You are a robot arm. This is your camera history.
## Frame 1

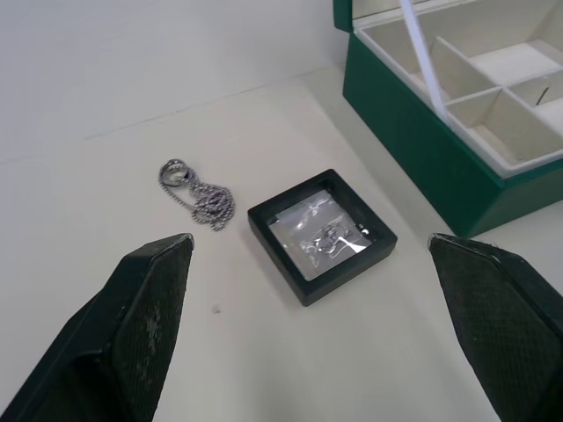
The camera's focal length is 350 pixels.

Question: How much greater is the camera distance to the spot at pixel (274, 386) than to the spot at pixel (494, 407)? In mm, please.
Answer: 109 millimetres

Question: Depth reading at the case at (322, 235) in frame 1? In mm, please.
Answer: 231 millimetres

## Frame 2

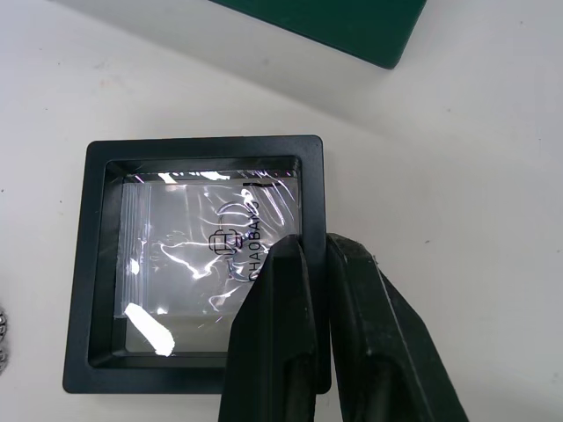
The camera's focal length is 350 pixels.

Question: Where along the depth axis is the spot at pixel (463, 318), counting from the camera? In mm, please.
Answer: 104 millimetres

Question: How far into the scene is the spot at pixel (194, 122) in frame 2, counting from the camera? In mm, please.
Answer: 121 millimetres

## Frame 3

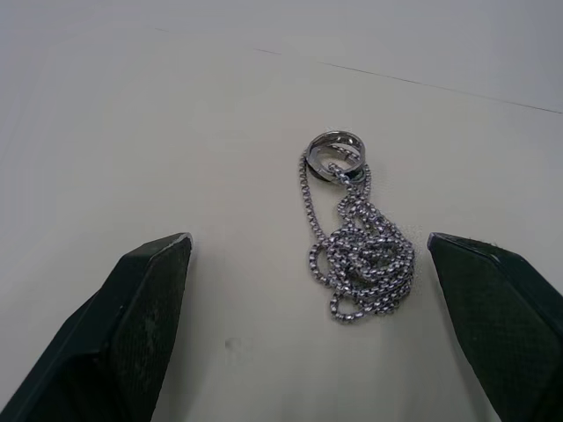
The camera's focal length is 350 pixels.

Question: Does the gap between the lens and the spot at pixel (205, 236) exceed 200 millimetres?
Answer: no

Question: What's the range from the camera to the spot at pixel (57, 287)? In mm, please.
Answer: 101 millimetres

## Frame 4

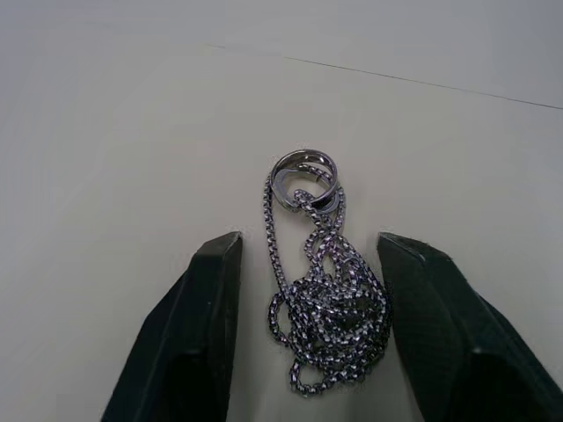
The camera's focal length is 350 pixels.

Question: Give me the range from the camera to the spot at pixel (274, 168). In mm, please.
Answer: 115 millimetres

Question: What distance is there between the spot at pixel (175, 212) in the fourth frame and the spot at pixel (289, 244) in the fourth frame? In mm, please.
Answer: 40 millimetres

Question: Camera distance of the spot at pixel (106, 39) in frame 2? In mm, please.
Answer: 131 millimetres

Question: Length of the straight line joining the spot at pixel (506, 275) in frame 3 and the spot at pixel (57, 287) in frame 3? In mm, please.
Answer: 115 millimetres

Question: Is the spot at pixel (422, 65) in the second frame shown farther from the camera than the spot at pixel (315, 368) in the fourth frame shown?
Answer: yes

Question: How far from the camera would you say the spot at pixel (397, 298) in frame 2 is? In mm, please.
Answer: 69 millimetres

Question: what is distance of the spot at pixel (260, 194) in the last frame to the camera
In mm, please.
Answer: 120 millimetres

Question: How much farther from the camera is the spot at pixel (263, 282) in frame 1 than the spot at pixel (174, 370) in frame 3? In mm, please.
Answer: 127 millimetres

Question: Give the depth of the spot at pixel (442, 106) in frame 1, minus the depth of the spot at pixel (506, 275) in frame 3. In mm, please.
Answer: 139 millimetres

